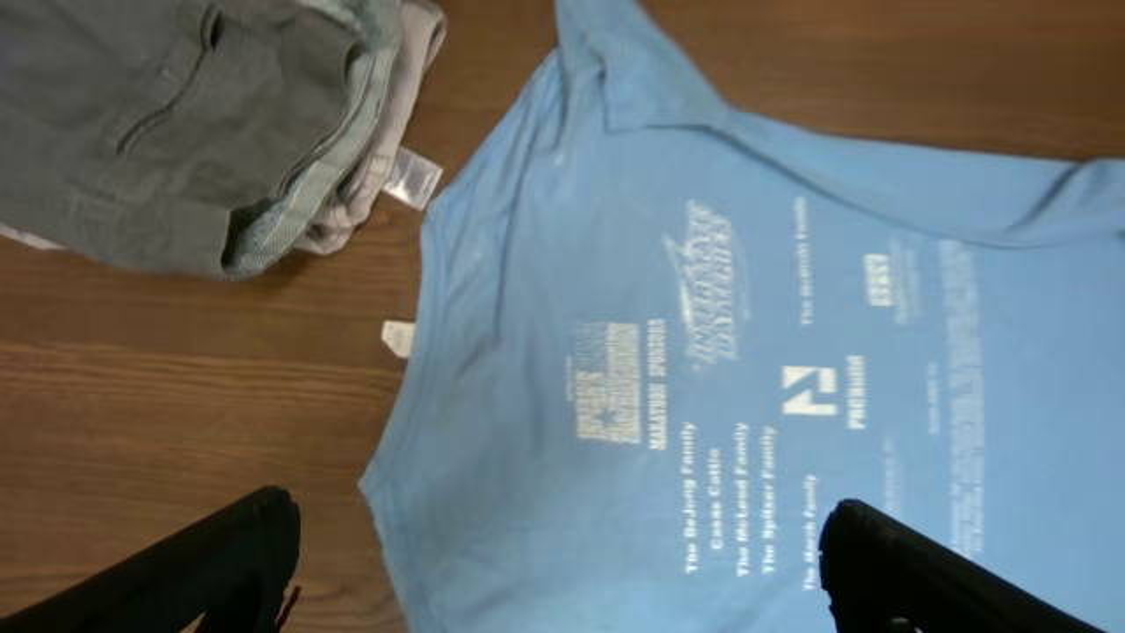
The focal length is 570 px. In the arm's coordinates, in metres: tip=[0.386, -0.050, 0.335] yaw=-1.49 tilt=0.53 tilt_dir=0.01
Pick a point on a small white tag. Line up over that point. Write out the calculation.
Small white tag: at (398, 336)
Where the gripper would land: (542, 394)
Offset right in the image: about -0.112 m
Offset up in the image: about 0.043 m
Image right, in the arm's axes = (cos(yaw), sin(yaw)) = (cos(-1.49), sin(-1.49)) = (0.081, -0.997)
Image up, in the arm's axes = (-sin(yaw), cos(yaw)) = (0.997, 0.081)
Move = offset right * image right + offset up * image up = -0.112 * (0.081, -0.997) + 0.043 * (0.997, 0.081) = (0.034, 0.115) m
Target = tip + move = (0.386, -0.050) + (0.034, 0.115) = (0.420, 0.065) m
Length of the move = sqrt(0.034^2 + 0.115^2) = 0.120 m
Lined up to begin with (within 0.02 m)? 0.120 >= 0.02, so no
